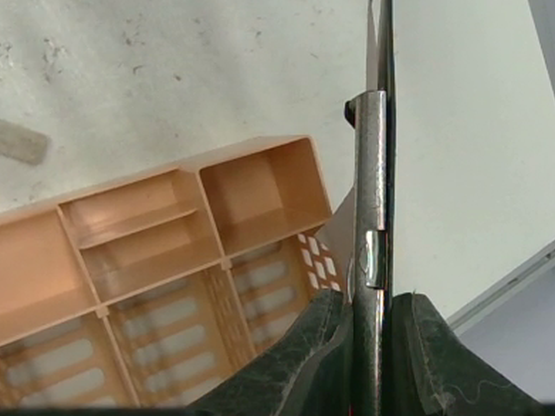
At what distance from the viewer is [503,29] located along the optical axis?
1.950 ft

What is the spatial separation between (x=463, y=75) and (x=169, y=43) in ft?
0.91

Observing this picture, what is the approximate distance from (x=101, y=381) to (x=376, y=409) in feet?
1.31

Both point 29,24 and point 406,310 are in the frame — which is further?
point 29,24

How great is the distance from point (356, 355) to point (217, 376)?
407mm

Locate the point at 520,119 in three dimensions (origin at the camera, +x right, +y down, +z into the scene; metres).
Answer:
(0.252, -0.093, 0.614)

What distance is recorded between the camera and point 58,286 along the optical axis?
436mm

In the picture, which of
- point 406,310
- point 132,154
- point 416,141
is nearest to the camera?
point 406,310

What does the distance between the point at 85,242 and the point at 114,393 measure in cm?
13.0

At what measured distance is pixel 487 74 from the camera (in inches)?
23.32

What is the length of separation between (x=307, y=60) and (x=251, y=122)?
0.07m

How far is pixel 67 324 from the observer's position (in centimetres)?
46.6

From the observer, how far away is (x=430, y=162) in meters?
0.58

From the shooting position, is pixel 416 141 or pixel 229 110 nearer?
pixel 229 110

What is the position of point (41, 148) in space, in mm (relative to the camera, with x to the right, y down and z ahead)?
(-154, -39, 445)

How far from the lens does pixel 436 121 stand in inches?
22.63

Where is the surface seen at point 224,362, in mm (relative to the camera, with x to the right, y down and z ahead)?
(-41, 126, 512)

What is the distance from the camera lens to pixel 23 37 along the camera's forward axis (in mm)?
444

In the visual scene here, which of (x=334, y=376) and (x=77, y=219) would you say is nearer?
(x=334, y=376)

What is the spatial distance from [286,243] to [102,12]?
0.22 m

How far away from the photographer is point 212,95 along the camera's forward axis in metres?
0.49

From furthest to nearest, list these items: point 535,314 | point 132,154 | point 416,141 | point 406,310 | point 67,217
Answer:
point 535,314
point 416,141
point 132,154
point 67,217
point 406,310

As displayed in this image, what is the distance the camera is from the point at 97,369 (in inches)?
18.80
